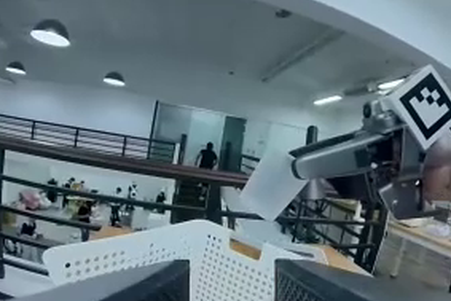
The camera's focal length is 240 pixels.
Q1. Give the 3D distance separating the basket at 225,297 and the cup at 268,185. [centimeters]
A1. 34.2 centimeters

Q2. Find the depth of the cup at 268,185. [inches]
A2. 10.6 inches

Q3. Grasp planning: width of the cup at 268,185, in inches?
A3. 2.2 inches

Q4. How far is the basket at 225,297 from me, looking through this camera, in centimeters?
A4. 46.0 centimeters

